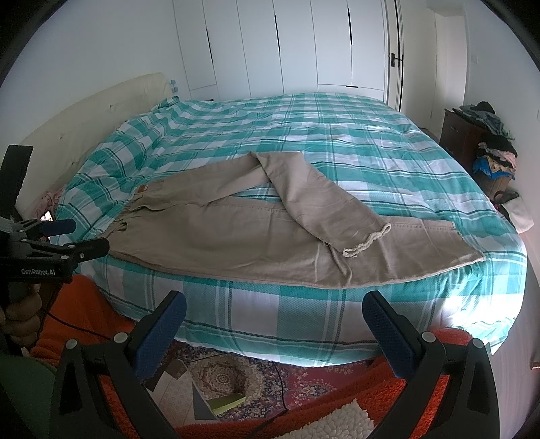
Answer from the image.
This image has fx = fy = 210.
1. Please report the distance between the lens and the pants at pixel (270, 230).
Approx. 41.7 centimetres
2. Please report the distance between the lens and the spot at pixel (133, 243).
Approx. 40.5 centimetres
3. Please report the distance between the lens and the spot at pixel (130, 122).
Approx. 84.8 centimetres
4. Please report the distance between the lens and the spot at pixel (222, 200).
Approx. 51.8 centimetres
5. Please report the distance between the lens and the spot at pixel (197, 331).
Approx. 34.0 centimetres
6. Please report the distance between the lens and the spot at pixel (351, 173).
Approx. 54.1 centimetres
